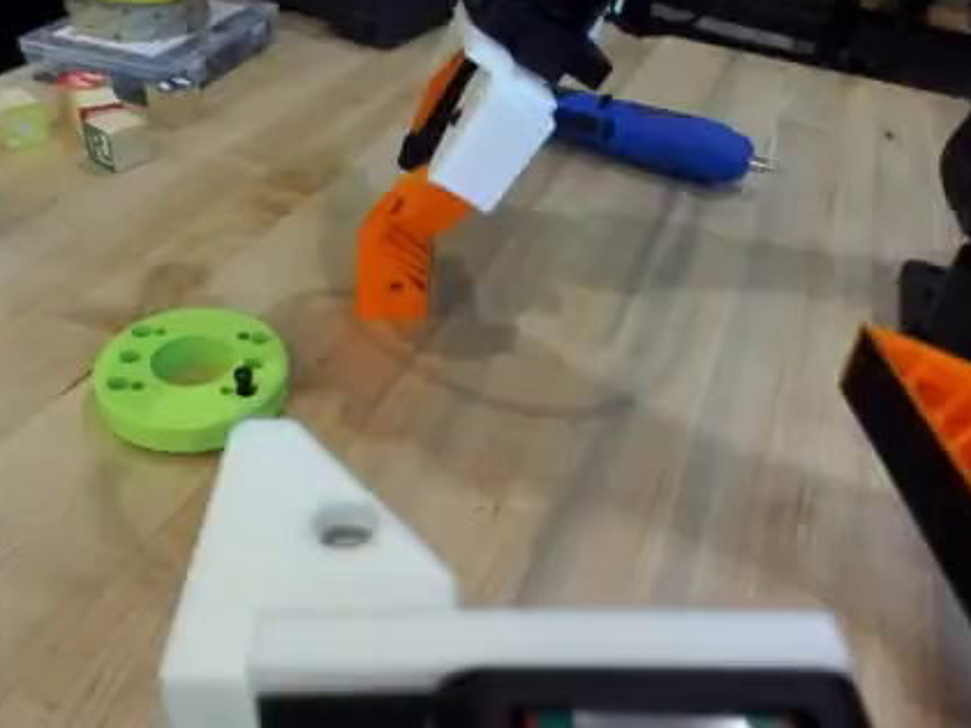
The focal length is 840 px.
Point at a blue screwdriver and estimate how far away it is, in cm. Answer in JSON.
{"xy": [687, 149], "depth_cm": 62.2}
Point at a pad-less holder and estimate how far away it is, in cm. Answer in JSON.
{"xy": [195, 366], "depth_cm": 42.0}
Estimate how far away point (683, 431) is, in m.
0.42
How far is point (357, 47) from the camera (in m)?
0.81
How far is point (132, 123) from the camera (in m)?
0.57
